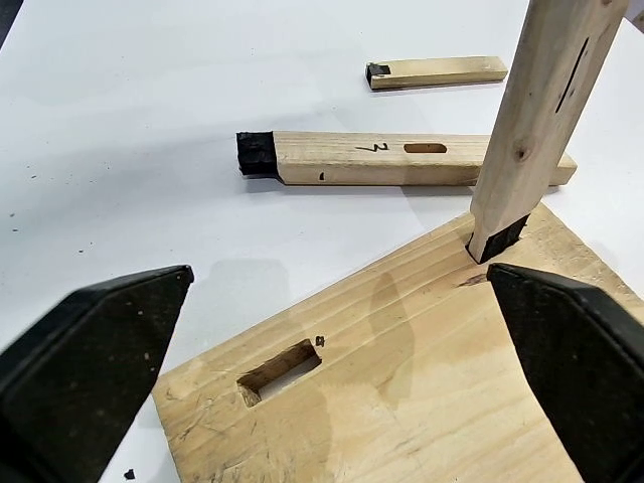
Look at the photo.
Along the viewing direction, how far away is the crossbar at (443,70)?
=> 0.269 m.
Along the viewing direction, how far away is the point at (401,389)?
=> 0.137 m.
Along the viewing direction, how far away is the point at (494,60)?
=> 0.282 m.
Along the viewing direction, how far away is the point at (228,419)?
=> 0.129 m.
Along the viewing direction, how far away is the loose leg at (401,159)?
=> 0.200 m.
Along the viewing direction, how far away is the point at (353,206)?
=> 0.208 m.
